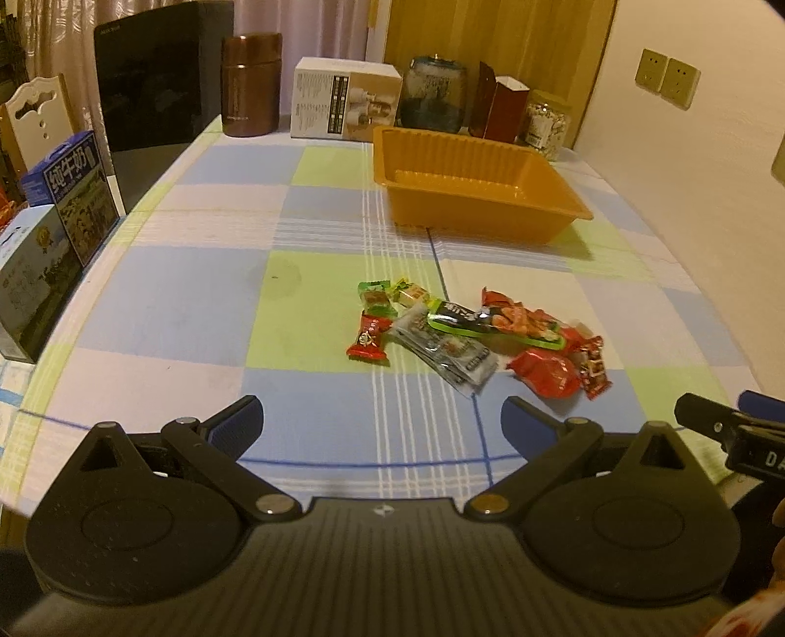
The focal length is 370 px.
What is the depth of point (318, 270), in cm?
35.7
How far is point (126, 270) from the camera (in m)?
0.320
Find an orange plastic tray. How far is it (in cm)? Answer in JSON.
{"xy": [508, 207], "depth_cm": 39.0}
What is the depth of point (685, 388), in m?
0.297
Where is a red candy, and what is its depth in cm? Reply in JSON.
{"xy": [366, 348], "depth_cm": 28.6}
